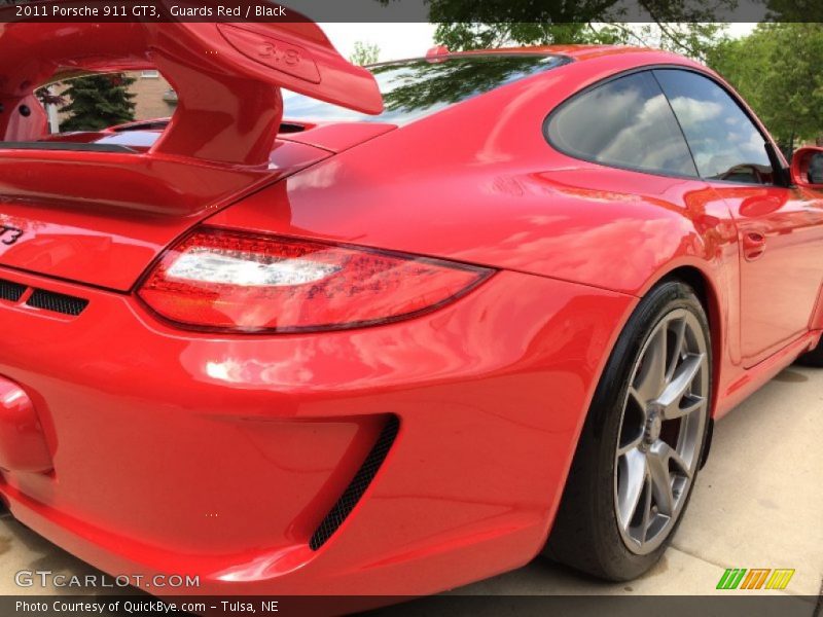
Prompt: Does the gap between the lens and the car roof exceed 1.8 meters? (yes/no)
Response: yes

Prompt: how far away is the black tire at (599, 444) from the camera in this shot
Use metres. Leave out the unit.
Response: 2.10

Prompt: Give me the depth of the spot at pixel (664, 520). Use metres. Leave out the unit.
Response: 2.42

